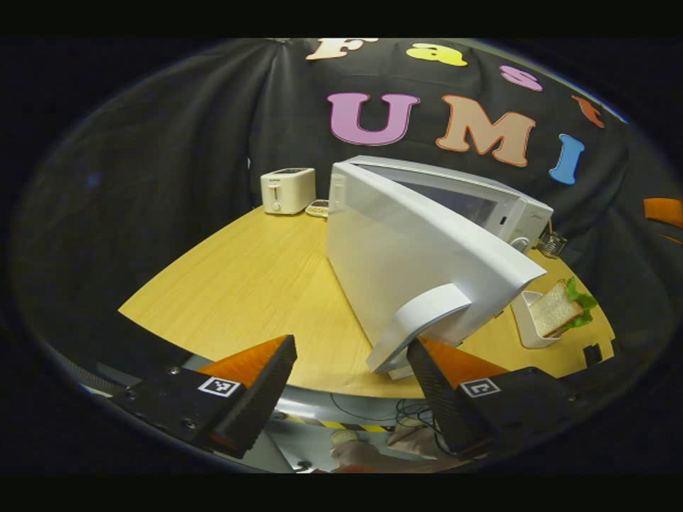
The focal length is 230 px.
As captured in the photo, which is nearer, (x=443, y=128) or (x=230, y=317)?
(x=230, y=317)

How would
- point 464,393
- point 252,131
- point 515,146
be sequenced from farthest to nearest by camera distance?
1. point 252,131
2. point 515,146
3. point 464,393

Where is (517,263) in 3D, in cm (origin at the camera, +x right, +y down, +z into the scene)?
(9.2, 0.4, 9.3)

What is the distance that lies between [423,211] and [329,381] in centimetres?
23.6

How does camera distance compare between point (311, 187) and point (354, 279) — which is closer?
point (354, 279)

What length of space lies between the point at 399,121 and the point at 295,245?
1.838 feet

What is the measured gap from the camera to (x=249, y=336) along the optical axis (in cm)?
28.2

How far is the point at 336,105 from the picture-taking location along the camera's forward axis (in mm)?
634

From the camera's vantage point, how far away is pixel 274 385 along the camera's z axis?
93mm

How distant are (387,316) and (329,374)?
4.59 inches

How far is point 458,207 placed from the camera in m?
0.408

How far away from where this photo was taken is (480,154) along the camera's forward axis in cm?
57.4

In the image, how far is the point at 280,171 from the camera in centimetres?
73.4

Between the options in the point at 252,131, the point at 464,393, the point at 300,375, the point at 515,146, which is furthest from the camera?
the point at 252,131

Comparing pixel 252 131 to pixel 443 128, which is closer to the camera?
pixel 443 128

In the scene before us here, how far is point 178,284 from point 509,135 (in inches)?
40.30

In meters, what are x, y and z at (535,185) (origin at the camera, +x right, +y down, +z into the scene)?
(0.707, -0.303, 0.566)

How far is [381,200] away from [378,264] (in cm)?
7.3

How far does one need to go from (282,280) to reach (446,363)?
349 millimetres

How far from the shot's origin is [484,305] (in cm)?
10.4

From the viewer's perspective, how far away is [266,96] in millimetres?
634

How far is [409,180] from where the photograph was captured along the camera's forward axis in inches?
13.61

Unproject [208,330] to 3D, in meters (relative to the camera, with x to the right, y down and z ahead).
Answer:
(-0.198, 0.123, 0.278)
